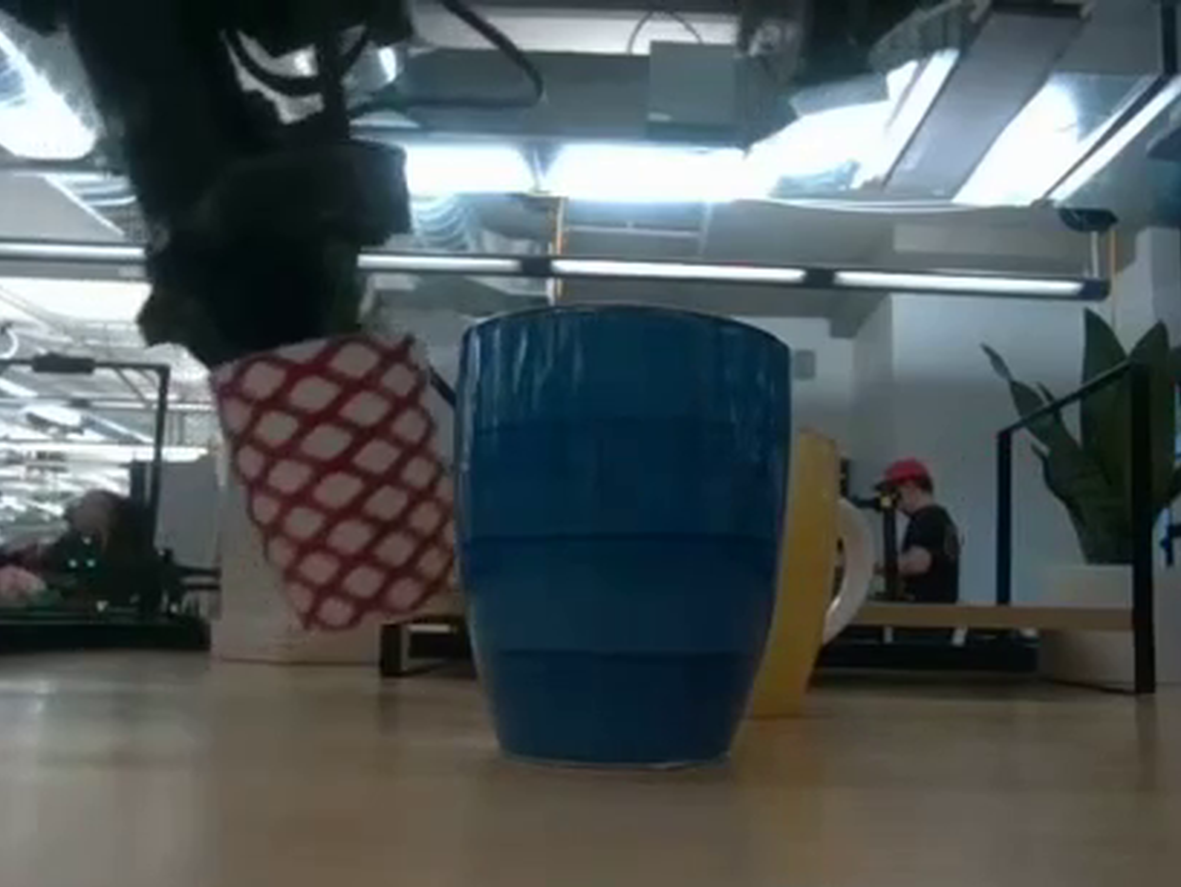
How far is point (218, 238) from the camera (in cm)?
31.3
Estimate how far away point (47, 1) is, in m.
0.375
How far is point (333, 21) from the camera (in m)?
0.379
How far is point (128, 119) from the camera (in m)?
0.355
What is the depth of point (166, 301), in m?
0.439
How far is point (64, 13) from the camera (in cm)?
36.2
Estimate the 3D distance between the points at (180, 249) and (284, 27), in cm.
9.9
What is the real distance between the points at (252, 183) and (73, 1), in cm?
13.0
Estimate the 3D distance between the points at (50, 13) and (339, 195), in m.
0.173
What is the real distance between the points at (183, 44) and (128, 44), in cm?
1.9
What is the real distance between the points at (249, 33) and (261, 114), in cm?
3.4
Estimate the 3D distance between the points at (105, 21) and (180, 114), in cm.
4.1
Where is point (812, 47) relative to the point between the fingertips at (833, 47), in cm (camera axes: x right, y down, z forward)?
-0.7, -0.6, 1.3
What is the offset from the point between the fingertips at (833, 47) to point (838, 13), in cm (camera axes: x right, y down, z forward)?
0.6, -2.5, 1.7
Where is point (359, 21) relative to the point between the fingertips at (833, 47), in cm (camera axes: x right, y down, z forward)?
-20.5, 1.7, -5.5
